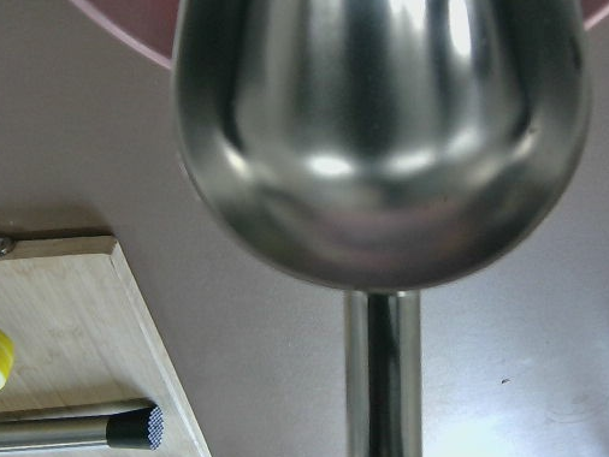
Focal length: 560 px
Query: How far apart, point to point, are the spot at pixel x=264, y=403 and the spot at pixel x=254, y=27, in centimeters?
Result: The Euclidean distance from the spot at pixel x=264, y=403 to the spot at pixel x=254, y=27 measures 43.4 cm.
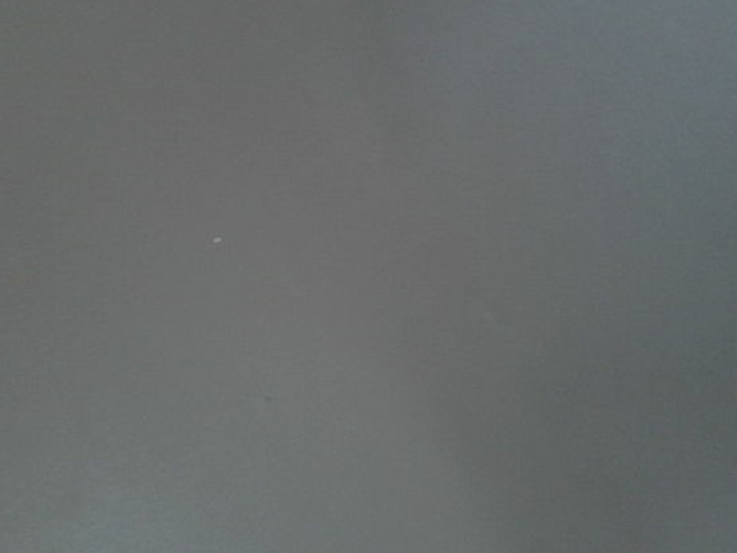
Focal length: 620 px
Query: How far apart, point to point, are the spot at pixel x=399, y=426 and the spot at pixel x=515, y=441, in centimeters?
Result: The Euclidean distance from the spot at pixel x=399, y=426 to the spot at pixel x=515, y=441 measures 5.5 cm.
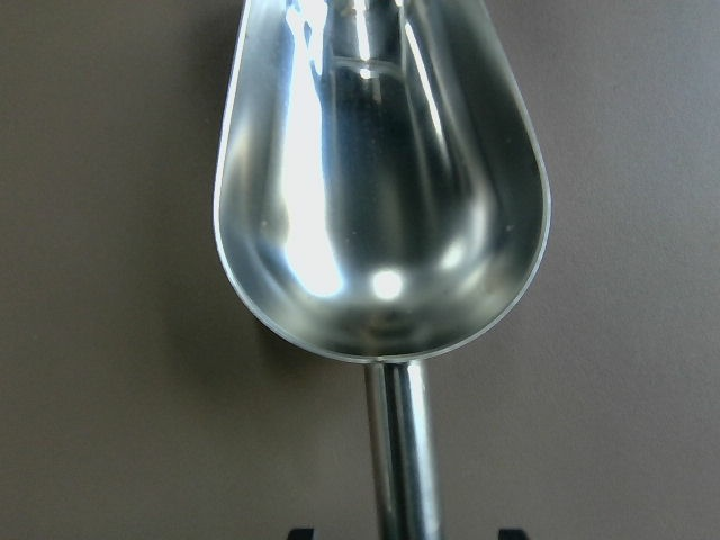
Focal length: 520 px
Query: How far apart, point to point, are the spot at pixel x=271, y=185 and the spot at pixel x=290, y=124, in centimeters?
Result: The Euclidean distance from the spot at pixel x=271, y=185 to the spot at pixel x=290, y=124 measures 2.2 cm.
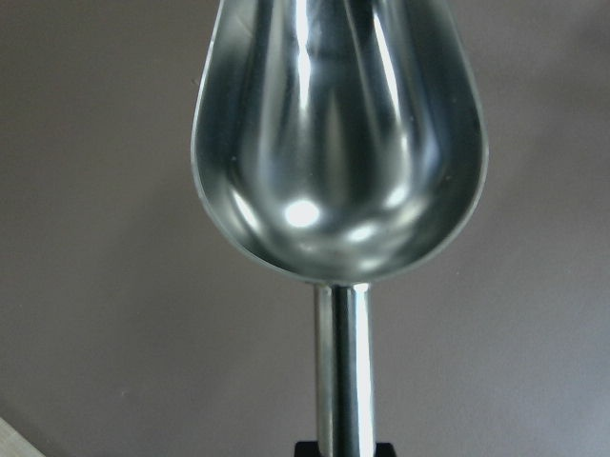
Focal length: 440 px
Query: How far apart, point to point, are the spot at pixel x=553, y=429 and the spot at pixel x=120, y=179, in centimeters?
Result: The Euclidean distance from the spot at pixel x=553, y=429 to the spot at pixel x=120, y=179 measures 36.2 cm.
